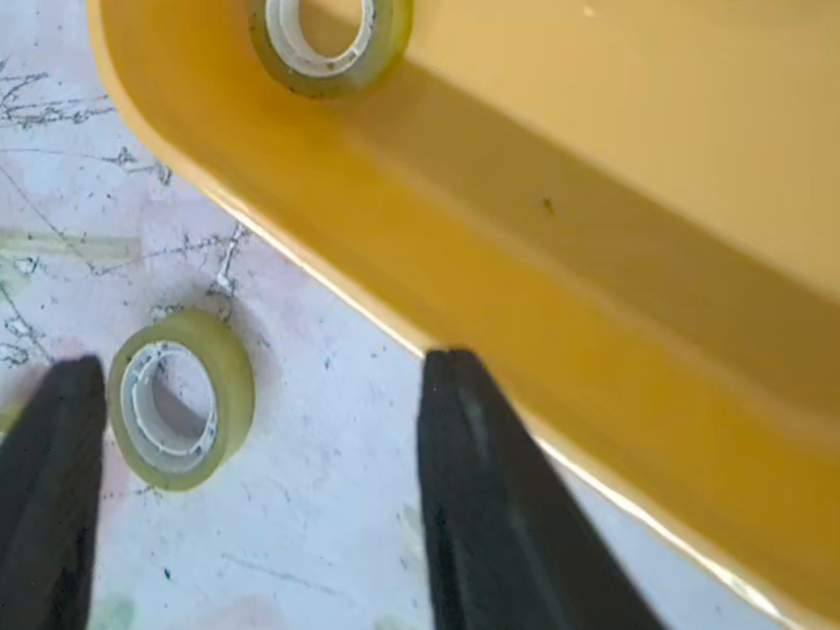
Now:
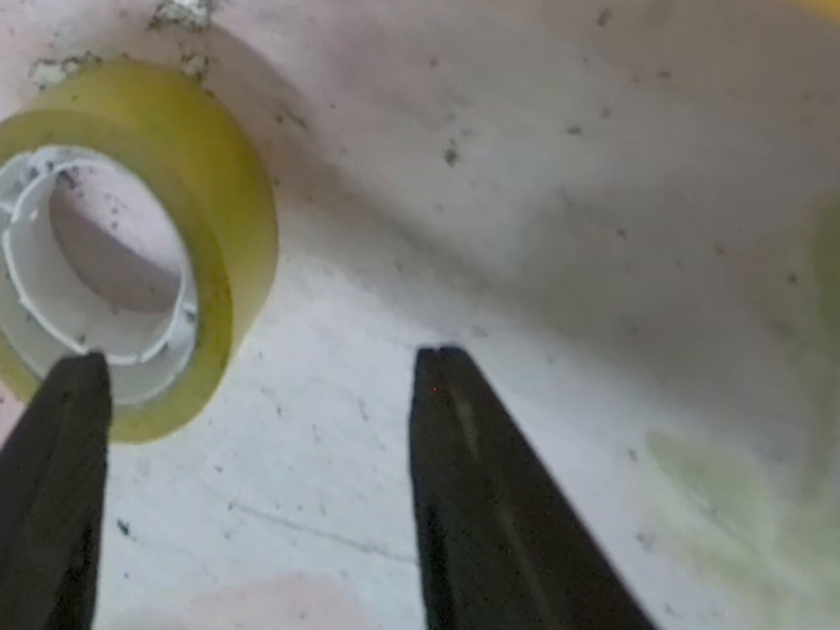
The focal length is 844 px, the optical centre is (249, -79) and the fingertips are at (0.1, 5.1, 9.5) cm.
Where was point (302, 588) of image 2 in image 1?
[253, 605]
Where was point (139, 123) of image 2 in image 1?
[199, 336]
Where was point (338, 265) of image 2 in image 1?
[279, 417]
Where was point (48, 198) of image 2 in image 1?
[152, 374]
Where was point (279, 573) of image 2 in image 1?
[243, 596]
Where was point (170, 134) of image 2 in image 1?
[212, 343]
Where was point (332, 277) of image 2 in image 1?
[276, 423]
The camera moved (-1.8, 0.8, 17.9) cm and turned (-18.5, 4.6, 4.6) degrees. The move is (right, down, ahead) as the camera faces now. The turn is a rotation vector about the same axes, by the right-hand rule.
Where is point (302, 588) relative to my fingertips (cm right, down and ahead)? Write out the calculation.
Match in image 1: (253, 605)
Lens distortion: small, but non-square pixels can throw off triangulation
Depth by eye: about 13.1 cm
Right of the camera: about 0.8 cm
Down from the camera: about 9.7 cm
From the fingertips = (right, down, depth) - fingertips = (0.8, 9.7, 13.1) - (0.1, 5.1, 9.5) = (0.7, 4.6, 3.6) cm
Between the fingers? no
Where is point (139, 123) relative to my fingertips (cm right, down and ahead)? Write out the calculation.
Match in image 1: (199, 336)
Lens distortion: small, but non-square pixels can throw off triangulation
Depth by eye: about 11.0 cm
Right of the camera: about -1.4 cm
Down from the camera: about 2.4 cm
From the fingertips = (right, down, depth) - fingertips = (-1.4, 2.4, 11.0) - (0.1, 5.1, 9.5) = (-1.5, -2.7, 1.5) cm
Between the fingers? no
